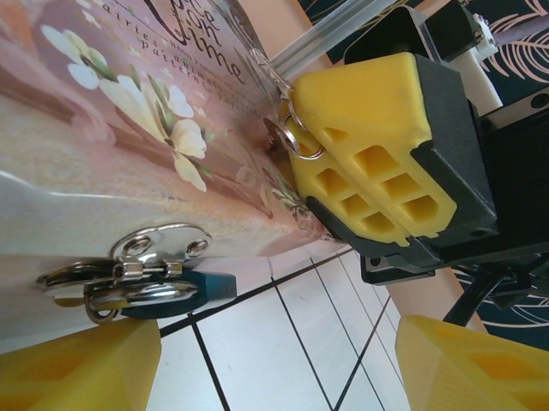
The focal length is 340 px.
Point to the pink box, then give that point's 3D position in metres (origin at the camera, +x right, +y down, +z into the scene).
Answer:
(129, 128), at (-0.025, -0.013, 0.058)

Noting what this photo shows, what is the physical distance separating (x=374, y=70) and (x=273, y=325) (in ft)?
0.587

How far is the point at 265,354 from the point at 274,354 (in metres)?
0.011

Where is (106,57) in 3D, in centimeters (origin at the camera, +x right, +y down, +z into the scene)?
(-3.1, -2.8, 6.3)

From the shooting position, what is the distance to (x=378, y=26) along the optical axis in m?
0.174

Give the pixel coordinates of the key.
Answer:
[276,133]

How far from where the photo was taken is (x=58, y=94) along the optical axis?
4.8 cm

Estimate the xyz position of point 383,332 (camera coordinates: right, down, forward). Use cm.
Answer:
(14.8, 16.7, 44.9)

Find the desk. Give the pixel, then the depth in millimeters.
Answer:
[257,342], 204 millimeters

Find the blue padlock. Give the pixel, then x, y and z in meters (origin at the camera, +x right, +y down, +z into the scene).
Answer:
[218,290], at (-0.014, 0.021, 0.087)

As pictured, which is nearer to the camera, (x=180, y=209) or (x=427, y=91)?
(x=180, y=209)

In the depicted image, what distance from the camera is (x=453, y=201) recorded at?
0.100 meters

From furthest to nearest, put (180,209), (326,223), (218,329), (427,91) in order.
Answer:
1. (218,329)
2. (326,223)
3. (427,91)
4. (180,209)

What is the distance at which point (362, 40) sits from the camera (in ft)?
0.595

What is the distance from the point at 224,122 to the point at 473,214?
0.078 meters

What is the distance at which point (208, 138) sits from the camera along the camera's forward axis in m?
0.082

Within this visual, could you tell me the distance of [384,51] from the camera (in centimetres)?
17.4

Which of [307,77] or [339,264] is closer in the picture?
[307,77]

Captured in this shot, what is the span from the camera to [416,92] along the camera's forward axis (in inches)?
3.68

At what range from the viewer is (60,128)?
45 mm

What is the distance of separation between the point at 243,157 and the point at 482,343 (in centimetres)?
7.3
